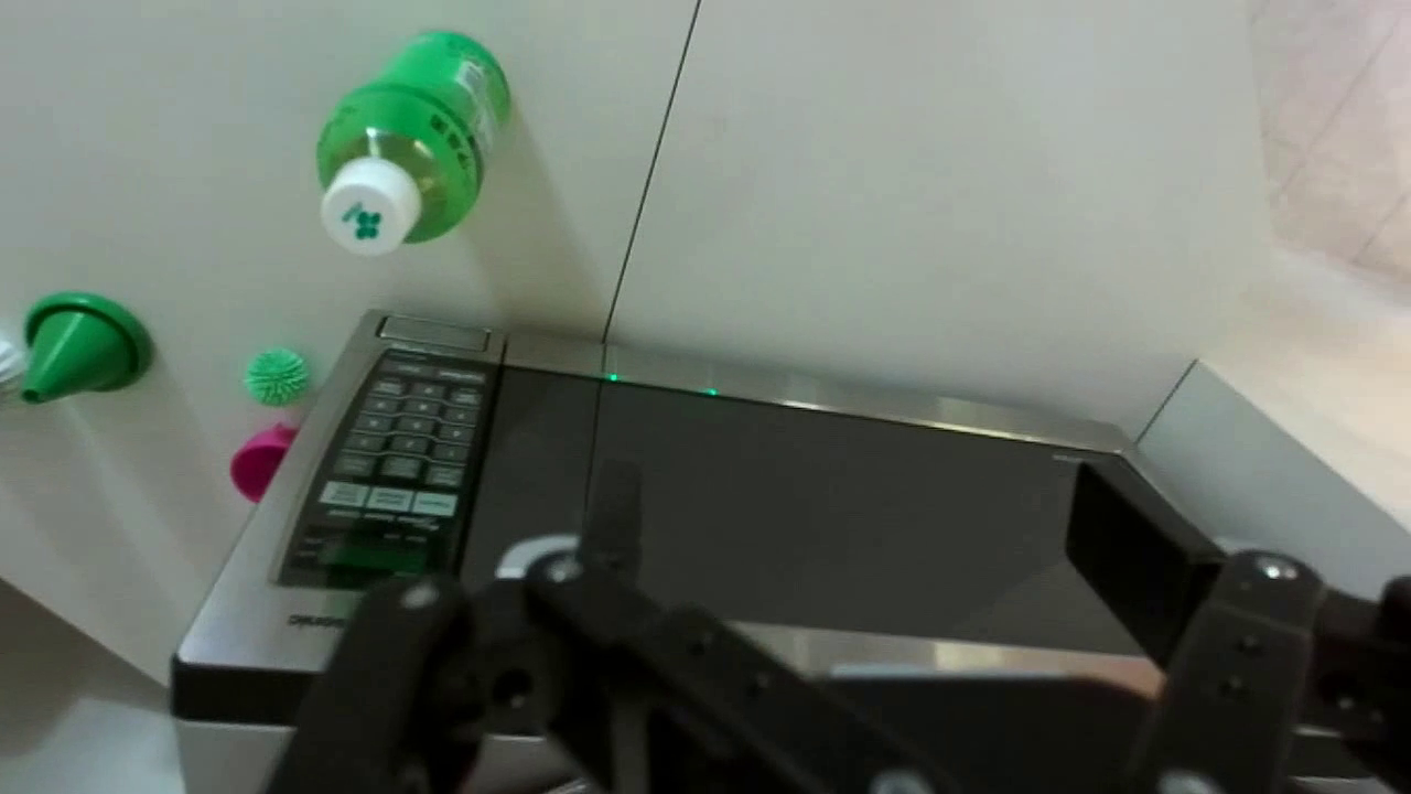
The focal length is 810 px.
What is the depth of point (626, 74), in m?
0.470
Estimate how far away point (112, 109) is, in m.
0.455
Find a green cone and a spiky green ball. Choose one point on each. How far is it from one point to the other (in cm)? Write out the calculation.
Green cone: pixel (87, 347), depth ≈ 49.5 cm
Spiky green ball: pixel (277, 378), depth ≈ 52.8 cm
Gap across the image ≈ 9.9 cm
Depth gap = 52.8 - 49.5 = 3.3 cm
Distance = √(gap across the image² + depth gap²) = √(9.9² + 3.3²) = 10.4 cm
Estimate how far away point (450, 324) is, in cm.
54.5
